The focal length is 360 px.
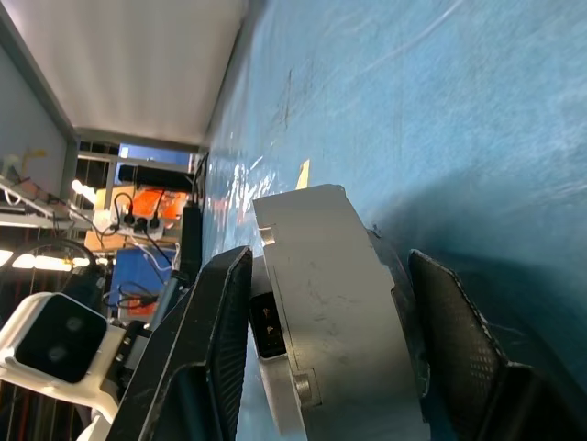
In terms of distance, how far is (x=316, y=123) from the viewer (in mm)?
220

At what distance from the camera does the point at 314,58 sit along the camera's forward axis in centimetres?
23.7

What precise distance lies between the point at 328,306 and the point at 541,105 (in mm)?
67

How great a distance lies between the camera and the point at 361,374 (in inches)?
2.96

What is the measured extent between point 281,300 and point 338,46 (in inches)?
6.60

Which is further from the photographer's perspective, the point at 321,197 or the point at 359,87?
the point at 359,87

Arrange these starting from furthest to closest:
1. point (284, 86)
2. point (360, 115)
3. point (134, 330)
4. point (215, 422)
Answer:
point (284, 86) > point (134, 330) > point (360, 115) > point (215, 422)

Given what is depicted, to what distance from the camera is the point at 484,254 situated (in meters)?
0.09

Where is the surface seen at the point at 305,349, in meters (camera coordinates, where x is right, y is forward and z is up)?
(0.004, 0.077, -0.027)

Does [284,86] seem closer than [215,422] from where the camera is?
No

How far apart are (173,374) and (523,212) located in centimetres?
8.3

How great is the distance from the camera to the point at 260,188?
34.0cm

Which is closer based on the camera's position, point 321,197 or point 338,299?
point 338,299

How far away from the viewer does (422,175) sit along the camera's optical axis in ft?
0.40

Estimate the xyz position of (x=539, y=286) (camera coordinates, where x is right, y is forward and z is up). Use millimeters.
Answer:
(56, 80, -14)

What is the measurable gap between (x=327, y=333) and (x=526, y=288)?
1.86 inches

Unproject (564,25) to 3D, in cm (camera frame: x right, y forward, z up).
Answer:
(6.1, 8.0, 4.4)

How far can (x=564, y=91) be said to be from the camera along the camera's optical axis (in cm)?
7.9

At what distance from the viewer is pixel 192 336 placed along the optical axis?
6.6 cm

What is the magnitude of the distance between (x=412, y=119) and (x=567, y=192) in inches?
2.47

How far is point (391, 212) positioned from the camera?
0.447 feet

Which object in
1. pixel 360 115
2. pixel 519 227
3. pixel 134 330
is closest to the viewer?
pixel 519 227

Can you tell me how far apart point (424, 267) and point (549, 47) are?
0.06 meters
